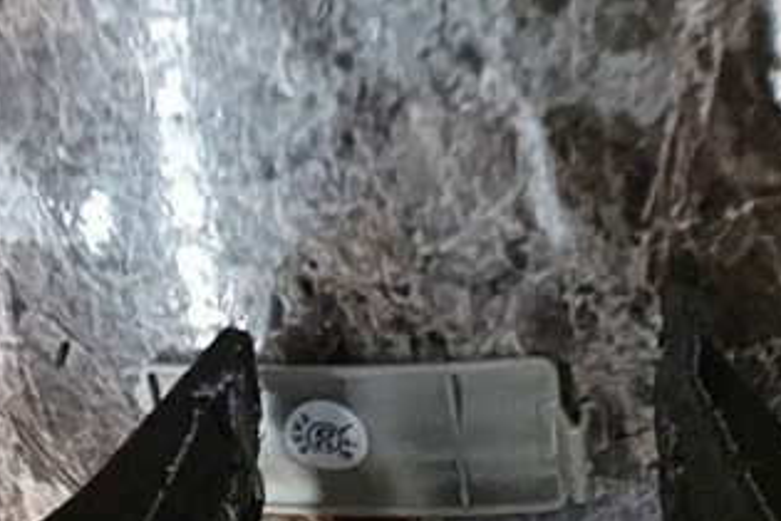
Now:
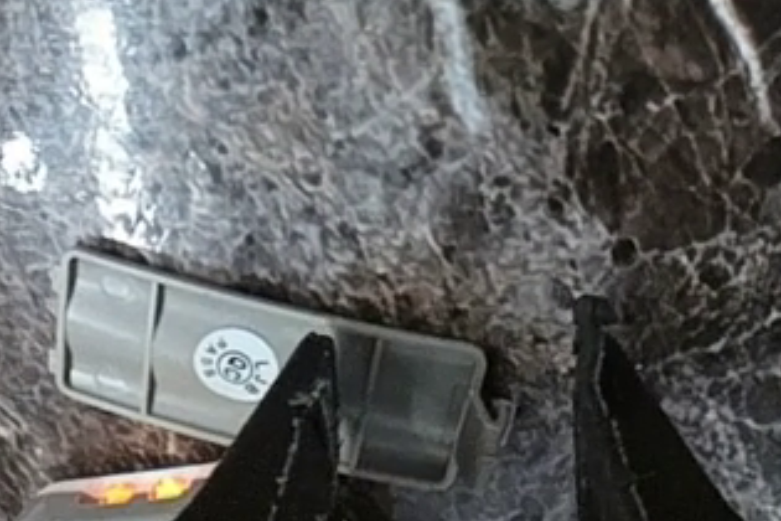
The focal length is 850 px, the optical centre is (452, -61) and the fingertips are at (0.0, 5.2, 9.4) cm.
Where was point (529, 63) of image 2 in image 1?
[610, 177]
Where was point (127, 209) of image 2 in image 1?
[220, 320]
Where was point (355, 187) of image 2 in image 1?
[443, 298]
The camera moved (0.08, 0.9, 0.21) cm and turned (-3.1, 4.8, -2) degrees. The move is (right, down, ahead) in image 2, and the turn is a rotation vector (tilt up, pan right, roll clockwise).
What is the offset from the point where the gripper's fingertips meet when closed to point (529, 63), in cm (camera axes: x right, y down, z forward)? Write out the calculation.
Same point in image 1: (610, 177)
Lens distortion: too large to triangulate
Estimated depth ≈ 9.7 cm
Right of the camera = (x - centre x) × depth / focal length = (529 - 452) × 9.7 / 850 = 0.9 cm
Down from the camera = (y - centre y) × depth / focal length = (63 - (-61)) × 9.7 / 850 = 1.4 cm
From the fingertips = (right, down, depth) - fingertips = (0.9, 1.4, 9.7) - (0.0, 5.2, 9.4) = (0.9, -3.8, 0.3) cm
Would closing now pinch that exact spot? no
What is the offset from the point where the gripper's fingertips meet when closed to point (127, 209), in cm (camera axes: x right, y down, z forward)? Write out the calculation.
Same point in image 1: (220, 320)
Lens distortion: too large to triangulate
Estimated depth ≈ 9.8 cm
Right of the camera ≈ -4.1 cm
Down from the camera ≈ 3.4 cm
From the fingertips = (right, down, depth) - fingertips = (-4.1, 3.4, 9.8) - (0.0, 5.2, 9.4) = (-4.1, -1.8, 0.4) cm
Would closing now pinch that exact spot? maybe
